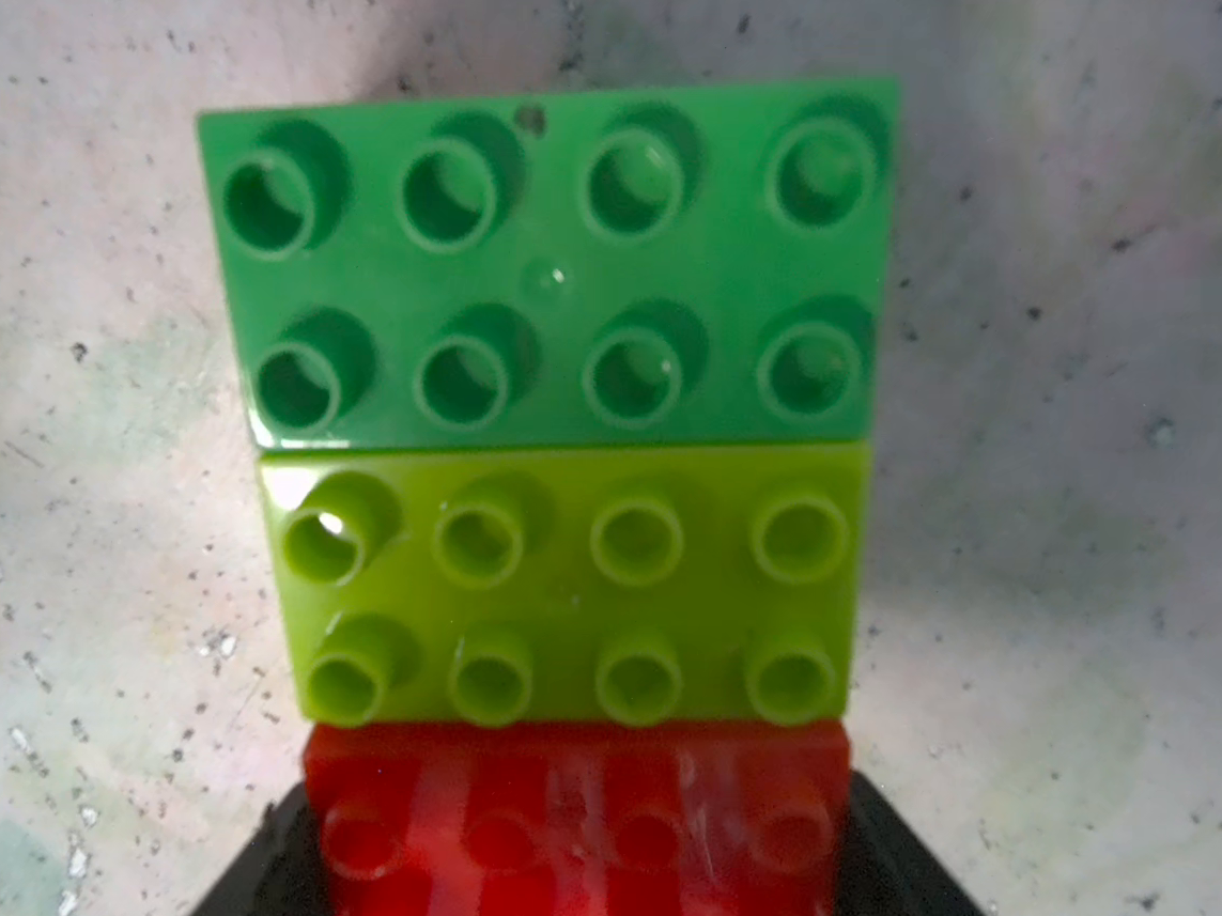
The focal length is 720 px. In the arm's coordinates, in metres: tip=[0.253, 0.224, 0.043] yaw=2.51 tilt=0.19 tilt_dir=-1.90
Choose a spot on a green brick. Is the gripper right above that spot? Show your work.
Green brick: at (597, 267)
Going straight down, the gripper lands at: (564, 801)
Gap right in the picture ~ 0.003 m
Gap up in the picture ~ 0.067 m
Picture right, in the arm's axes = (cos(yaw), sin(yaw)) = (cos(2.51), sin(2.51)) = (-0.807, 0.590)
Picture up, in the arm's axes = (-sin(yaw), cos(yaw)) = (-0.590, -0.807)
Move = gap right * picture right + gap up * picture up = 0.003 * (-0.807, 0.590) + 0.067 * (-0.590, -0.807) = (-0.042, -0.052) m
Goal = tip + move = (0.253, 0.224) + (-0.042, -0.052) = (0.211, 0.172) m
Distance to move = sqrt((-0.042)**2 + (-0.052)**2) = 0.067 m
Lined up (within 0.02 m)? 0.067 >= 0.02, so no
